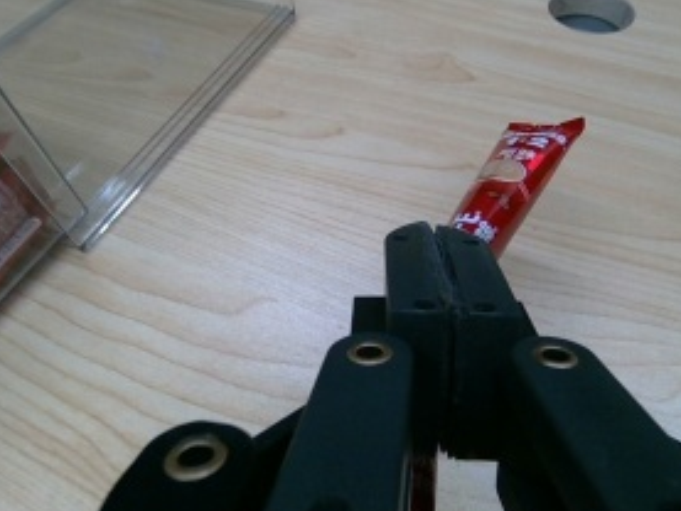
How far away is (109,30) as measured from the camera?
0.322 meters

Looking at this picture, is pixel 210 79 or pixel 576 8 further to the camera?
pixel 576 8

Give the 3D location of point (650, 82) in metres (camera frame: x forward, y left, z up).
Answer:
(0.260, -0.159, 0.089)

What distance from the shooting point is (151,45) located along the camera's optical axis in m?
0.309

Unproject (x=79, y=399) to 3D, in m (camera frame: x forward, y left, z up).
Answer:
(0.191, 0.089, -0.049)

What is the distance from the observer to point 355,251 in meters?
0.216

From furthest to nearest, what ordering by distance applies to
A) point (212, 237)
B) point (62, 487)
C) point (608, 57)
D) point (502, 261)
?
point (608, 57) > point (212, 237) > point (502, 261) > point (62, 487)

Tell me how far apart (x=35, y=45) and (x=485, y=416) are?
0.341 metres

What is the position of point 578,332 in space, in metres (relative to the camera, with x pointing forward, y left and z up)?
(0.186, -0.086, -0.028)

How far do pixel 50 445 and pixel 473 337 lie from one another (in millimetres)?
163

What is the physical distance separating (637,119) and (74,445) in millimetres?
271

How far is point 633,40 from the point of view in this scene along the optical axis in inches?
11.08

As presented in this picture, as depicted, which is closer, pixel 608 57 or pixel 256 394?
pixel 256 394

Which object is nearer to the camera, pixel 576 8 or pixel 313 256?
pixel 313 256

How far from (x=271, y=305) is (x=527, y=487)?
0.146 metres

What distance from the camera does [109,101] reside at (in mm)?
284

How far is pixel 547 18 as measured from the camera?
29.9cm

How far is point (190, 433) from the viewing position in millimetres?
63

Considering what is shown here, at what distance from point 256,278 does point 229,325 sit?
22 millimetres

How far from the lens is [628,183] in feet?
0.735

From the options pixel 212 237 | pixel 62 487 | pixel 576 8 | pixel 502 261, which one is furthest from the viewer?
pixel 576 8

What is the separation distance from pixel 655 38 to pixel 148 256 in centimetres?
28.6

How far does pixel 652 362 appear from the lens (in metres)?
0.177
